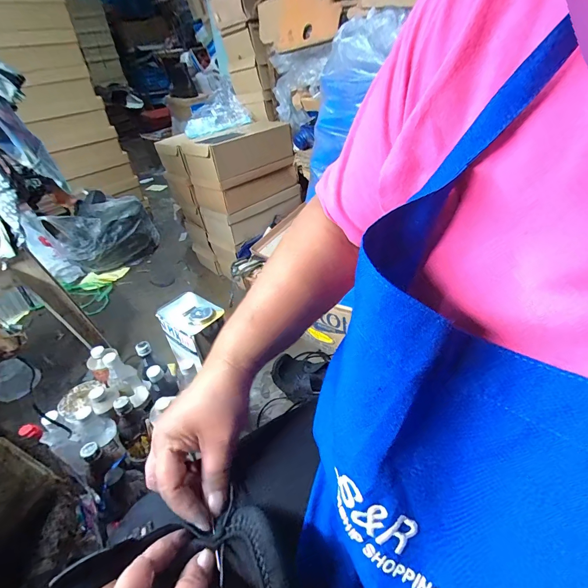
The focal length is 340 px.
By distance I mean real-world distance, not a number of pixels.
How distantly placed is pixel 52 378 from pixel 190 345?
550mm

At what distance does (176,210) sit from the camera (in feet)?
4.669

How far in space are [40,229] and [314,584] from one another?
64.66 inches

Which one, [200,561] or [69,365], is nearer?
[200,561]

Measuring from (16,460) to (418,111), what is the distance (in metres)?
0.587

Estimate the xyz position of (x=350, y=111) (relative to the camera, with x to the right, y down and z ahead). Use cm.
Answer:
(12.2, -39.4, 73.5)

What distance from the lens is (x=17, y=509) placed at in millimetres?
406

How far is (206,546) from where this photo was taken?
251 mm

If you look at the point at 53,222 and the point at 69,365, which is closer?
the point at 69,365

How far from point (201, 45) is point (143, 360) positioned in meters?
2.246

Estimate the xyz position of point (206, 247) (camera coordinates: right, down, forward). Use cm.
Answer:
(-33.1, -17.6, 128.1)

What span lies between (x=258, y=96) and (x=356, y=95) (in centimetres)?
60.8

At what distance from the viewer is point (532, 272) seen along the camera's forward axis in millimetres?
142

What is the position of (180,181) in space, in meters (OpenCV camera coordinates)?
(-0.374, -0.370, 1.119)

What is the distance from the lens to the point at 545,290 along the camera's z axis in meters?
0.136

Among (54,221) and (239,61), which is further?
(54,221)

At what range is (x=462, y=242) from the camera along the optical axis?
16.6 cm

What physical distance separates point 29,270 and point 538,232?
100.4 cm

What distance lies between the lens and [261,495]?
27.6cm

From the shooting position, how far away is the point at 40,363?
1.071 metres

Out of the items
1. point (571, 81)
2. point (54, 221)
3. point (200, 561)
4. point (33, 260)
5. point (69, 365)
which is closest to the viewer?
point (571, 81)

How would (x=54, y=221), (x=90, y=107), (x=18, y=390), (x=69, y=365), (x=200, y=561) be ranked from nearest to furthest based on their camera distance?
(x=200, y=561)
(x=18, y=390)
(x=69, y=365)
(x=54, y=221)
(x=90, y=107)

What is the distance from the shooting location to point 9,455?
441 millimetres
